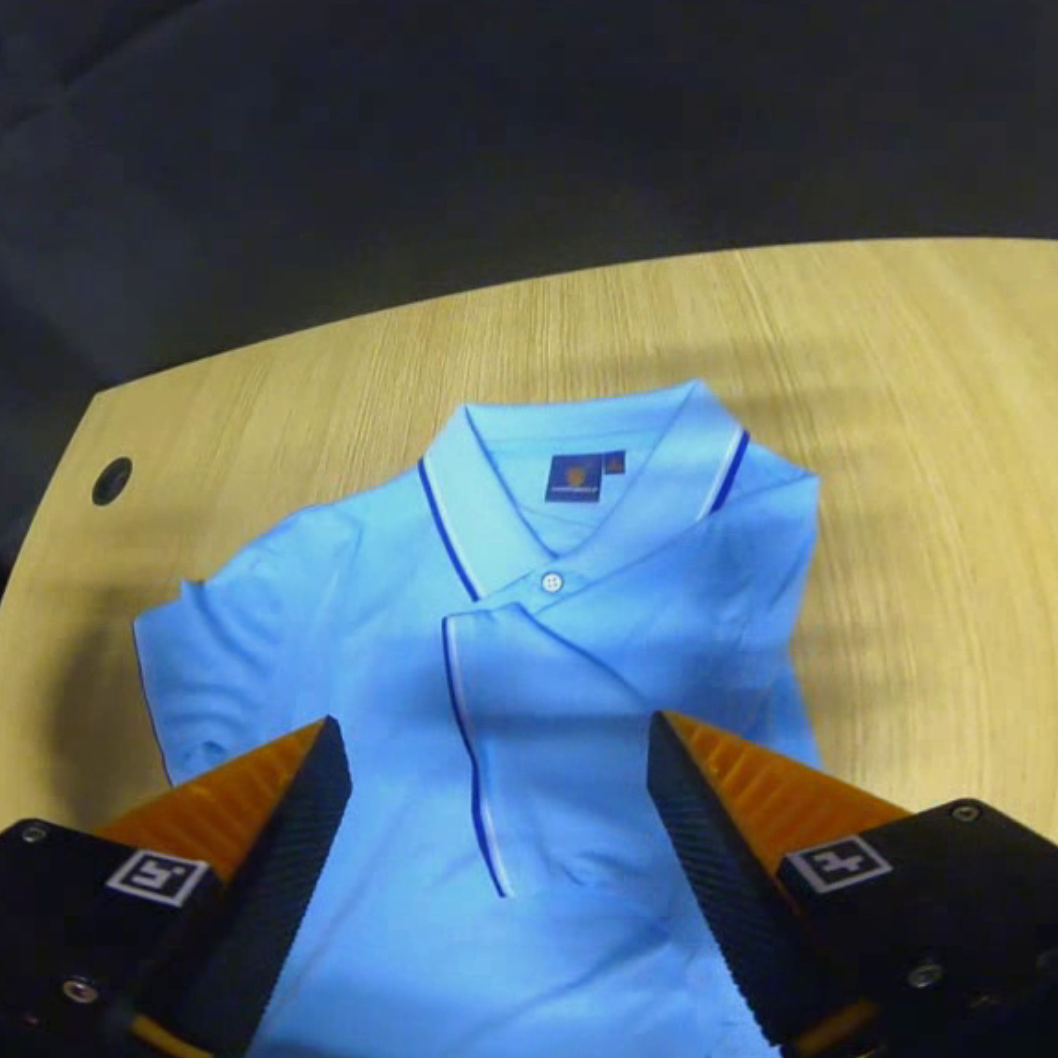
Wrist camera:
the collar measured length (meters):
0.17
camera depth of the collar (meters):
0.27
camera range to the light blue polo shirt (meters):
0.27
